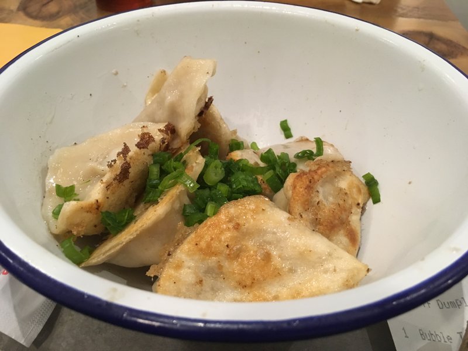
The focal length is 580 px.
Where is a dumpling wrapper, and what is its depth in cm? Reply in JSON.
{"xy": [256, 258], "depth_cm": 23.6}
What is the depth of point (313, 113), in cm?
34.0
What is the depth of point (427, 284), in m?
0.20
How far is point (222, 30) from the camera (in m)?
0.34
